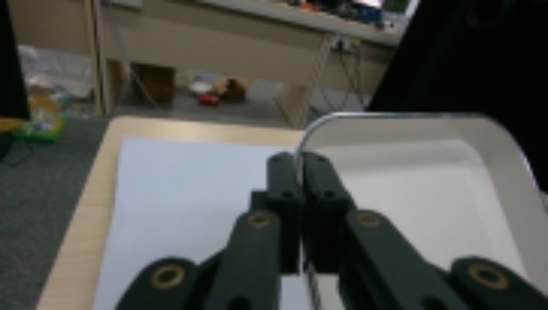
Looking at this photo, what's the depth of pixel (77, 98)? 5 ft
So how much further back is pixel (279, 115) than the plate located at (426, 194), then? 6 ft
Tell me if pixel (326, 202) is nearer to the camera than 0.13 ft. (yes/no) no
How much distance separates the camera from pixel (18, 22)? 4 ft
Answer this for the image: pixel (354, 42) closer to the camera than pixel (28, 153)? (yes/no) no
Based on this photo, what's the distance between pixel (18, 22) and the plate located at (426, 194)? 6 ft
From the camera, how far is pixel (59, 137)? 4 ft
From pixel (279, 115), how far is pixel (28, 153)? 5 ft
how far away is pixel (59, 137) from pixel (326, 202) 5 ft
